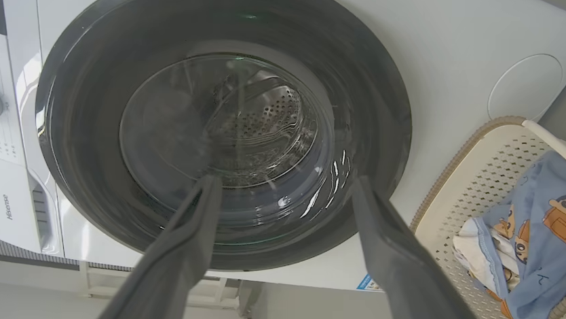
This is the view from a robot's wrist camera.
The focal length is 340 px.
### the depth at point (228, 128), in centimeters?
Approximately 50.7 cm.

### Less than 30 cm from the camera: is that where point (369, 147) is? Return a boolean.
False

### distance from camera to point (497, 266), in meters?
Approximately 0.459 m.

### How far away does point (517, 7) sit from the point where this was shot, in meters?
Approximately 0.402 m.

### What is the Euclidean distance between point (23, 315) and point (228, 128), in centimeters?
Approximately 191.1 cm.

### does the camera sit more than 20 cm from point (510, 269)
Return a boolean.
True

